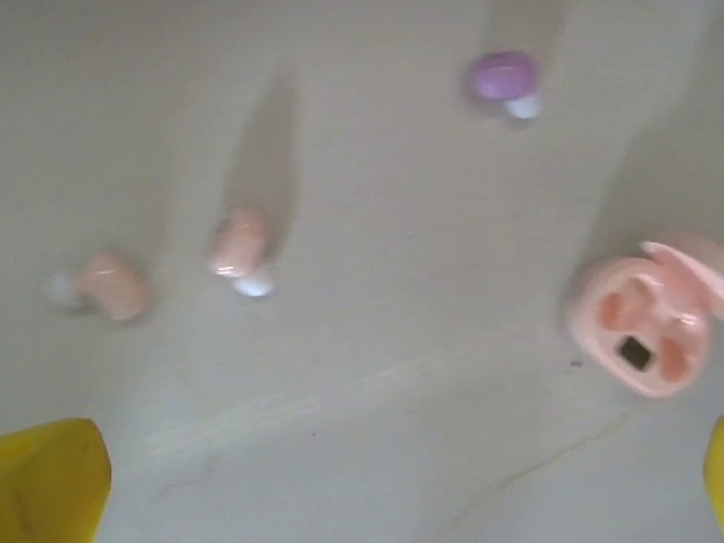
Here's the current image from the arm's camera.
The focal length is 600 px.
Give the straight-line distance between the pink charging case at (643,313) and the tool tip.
approximately 145 mm
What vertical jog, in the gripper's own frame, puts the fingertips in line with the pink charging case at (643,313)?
down: 47 mm
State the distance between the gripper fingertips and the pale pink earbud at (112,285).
approximately 114 mm
